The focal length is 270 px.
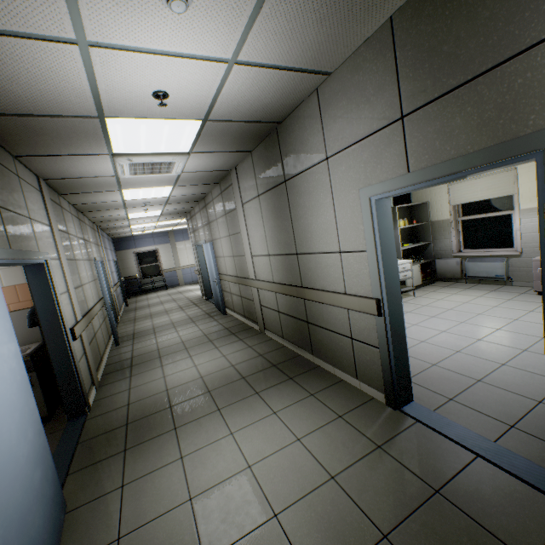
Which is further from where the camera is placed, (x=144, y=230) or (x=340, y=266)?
(x=144, y=230)

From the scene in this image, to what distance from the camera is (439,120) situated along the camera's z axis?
183cm

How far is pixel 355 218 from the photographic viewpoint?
8.83 ft

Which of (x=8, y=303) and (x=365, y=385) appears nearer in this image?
(x=365, y=385)

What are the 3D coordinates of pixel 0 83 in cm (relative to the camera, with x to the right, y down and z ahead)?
(-194, -135, 195)

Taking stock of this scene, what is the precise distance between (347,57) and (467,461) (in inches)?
133

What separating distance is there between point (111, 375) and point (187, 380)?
167 centimetres

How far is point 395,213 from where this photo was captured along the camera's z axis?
646 centimetres

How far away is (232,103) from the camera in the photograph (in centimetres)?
277

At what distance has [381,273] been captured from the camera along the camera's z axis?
8.29ft

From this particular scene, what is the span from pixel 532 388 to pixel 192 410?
364 centimetres

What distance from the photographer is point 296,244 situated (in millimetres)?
3775

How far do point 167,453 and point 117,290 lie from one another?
10.2 m

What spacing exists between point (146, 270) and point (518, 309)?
626 inches

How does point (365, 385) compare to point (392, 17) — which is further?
point (365, 385)

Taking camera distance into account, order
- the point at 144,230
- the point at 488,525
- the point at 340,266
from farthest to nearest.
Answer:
the point at 144,230 > the point at 340,266 > the point at 488,525

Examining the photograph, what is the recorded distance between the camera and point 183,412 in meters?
3.30

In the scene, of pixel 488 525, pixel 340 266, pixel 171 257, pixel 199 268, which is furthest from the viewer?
pixel 171 257

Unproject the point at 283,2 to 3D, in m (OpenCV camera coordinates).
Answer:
(0.07, -1.66, 1.68)

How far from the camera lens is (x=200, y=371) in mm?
4332

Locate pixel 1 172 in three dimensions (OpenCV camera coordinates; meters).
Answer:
(-2.71, -1.00, 2.72)

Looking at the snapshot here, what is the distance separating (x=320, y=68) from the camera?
2.43 m

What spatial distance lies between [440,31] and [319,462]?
126 inches
